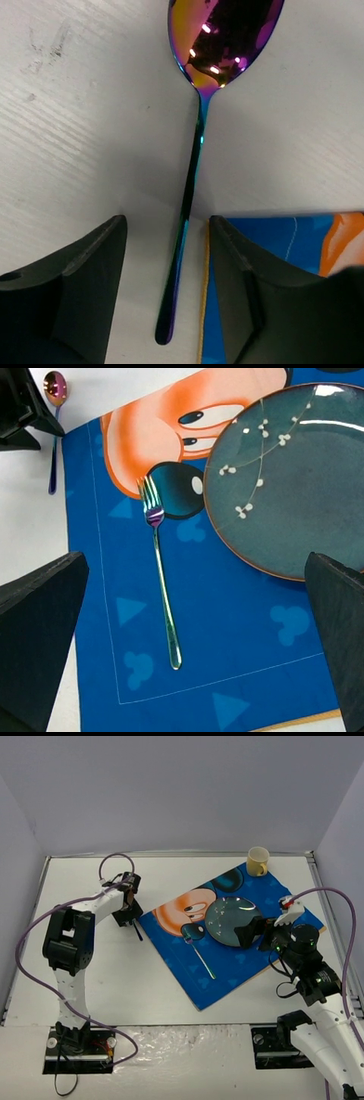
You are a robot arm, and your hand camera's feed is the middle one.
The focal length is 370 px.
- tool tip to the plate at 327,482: 25.3 cm
